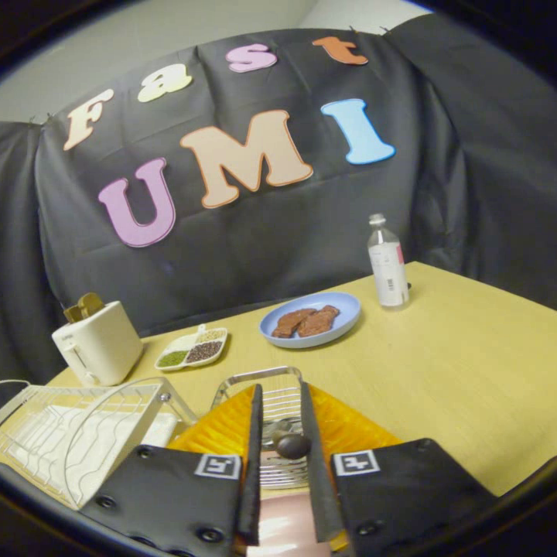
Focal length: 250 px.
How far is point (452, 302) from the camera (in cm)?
38.3
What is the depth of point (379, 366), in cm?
31.2
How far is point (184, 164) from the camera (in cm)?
69.4
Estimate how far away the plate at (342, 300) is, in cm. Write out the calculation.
Real size ≈ 20.1 cm
Opposite edges: (262, 334), (360, 307)
Size in pixels = √((360 - 262)² + (334 - 307)²) = 102 px
Distance from the camera = focal length × real size / size in pixels = 250 × 20.1 / 102 = 49.3 cm
